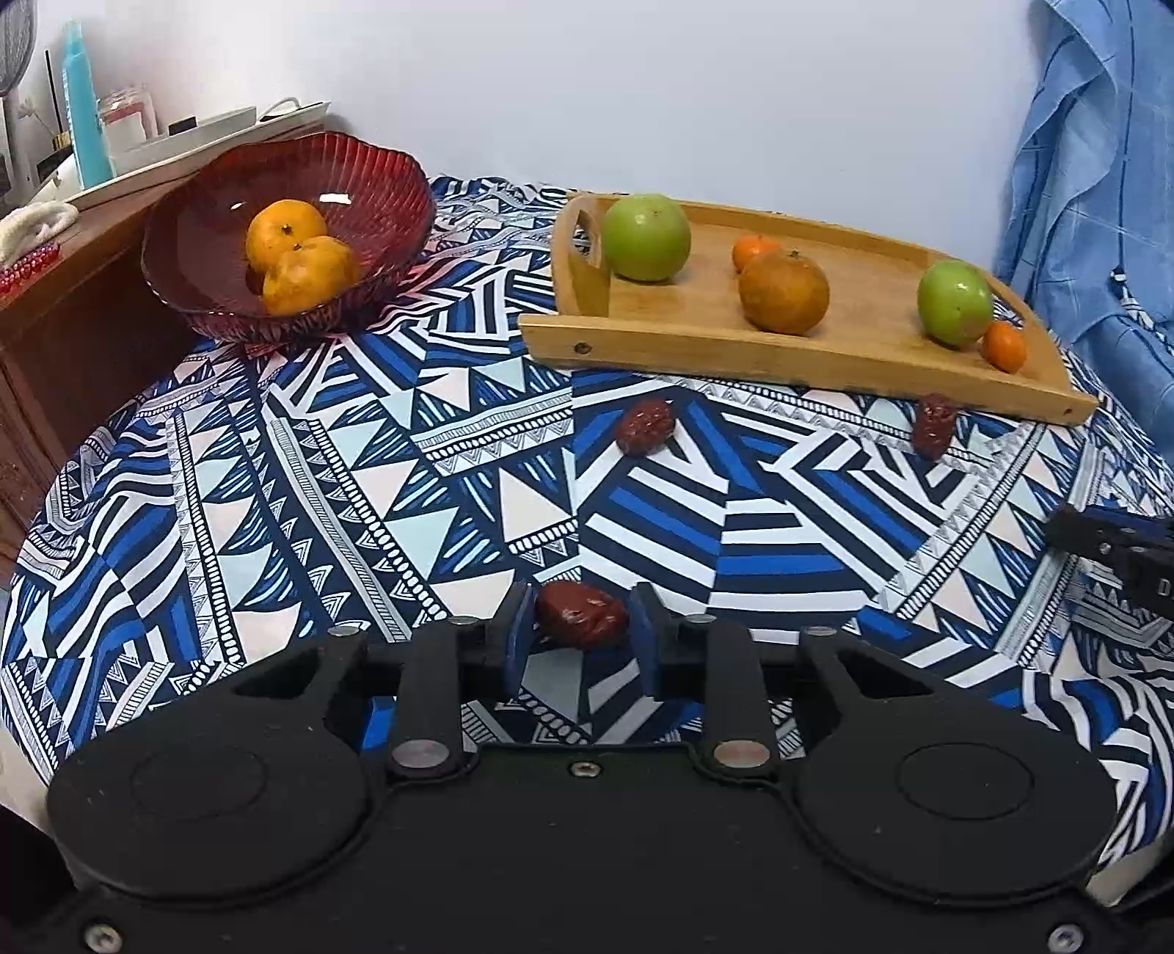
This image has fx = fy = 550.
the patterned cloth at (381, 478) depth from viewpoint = 22.6 centimetres
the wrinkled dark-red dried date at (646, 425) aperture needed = 2.8 centimetres
